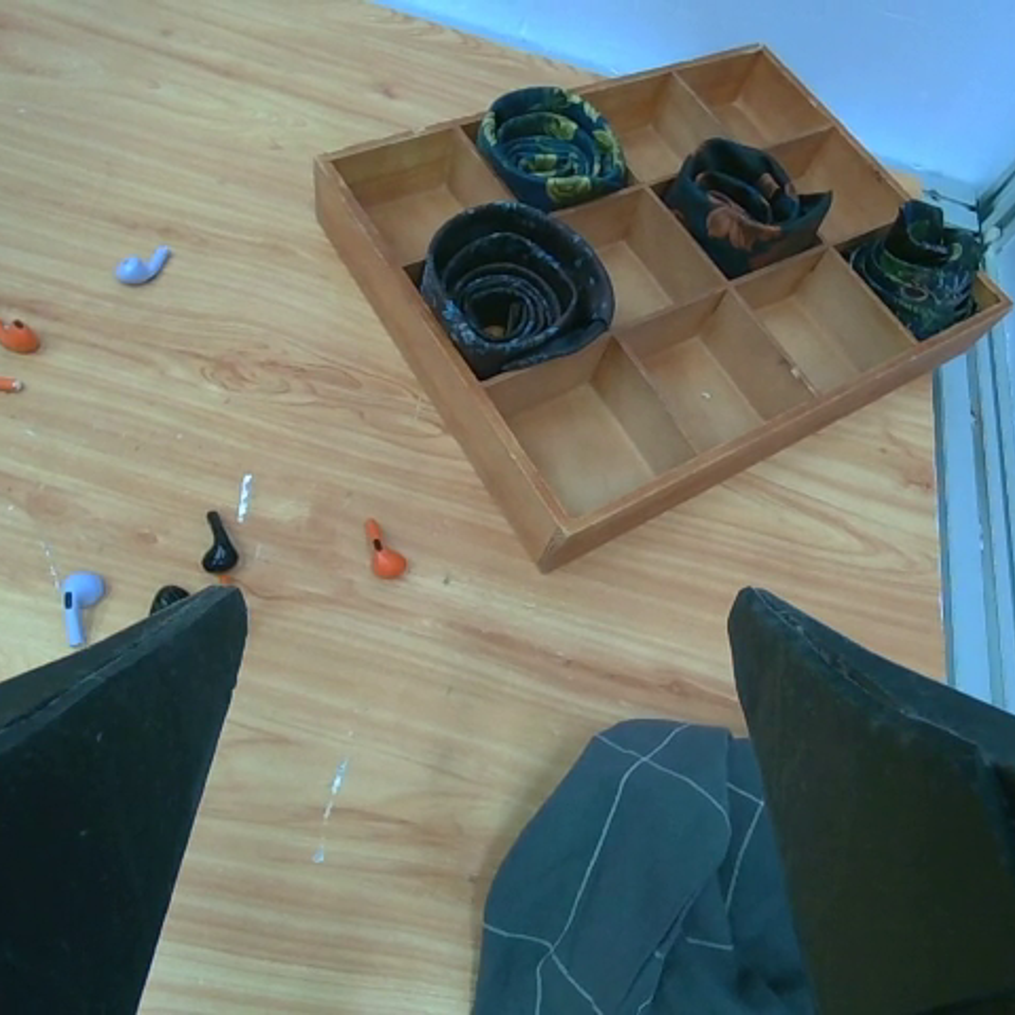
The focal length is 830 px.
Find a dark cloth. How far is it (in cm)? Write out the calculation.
Location: (734, 199)
Opposite edges: (679, 172), (803, 250)
Apparent size = √((803 − 679)² + (250 − 172)²) = 146 px
True size ≈ 8.5 cm
Distance = focal length × true size / apparent size = 830 × 8.5 / 146 = 48.3 cm
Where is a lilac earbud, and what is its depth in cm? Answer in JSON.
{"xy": [83, 591], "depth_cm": 36.0}
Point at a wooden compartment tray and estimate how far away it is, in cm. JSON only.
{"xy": [711, 371], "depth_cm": 49.5}
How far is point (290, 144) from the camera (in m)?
0.521
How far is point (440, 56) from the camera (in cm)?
58.8
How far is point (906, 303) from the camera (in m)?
0.493
